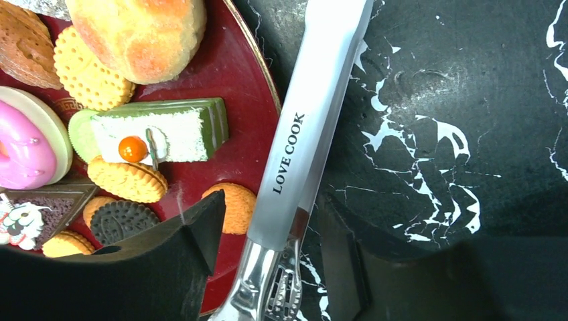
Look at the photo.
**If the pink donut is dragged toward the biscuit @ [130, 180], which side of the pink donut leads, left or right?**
right

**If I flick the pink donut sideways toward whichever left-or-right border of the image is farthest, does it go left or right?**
right

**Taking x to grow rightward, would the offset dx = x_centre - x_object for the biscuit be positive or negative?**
positive

